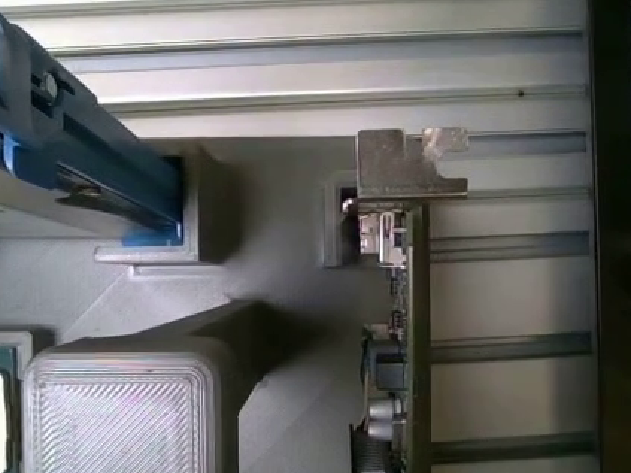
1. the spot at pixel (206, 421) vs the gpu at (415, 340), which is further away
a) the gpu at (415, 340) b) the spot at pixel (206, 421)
a
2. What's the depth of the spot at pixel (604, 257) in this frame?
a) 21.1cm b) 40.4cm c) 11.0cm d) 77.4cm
a
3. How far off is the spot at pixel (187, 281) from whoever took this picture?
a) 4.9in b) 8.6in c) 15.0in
b
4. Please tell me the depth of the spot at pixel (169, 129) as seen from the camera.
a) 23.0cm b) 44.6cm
a
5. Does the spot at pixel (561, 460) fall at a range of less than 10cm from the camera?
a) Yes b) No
b
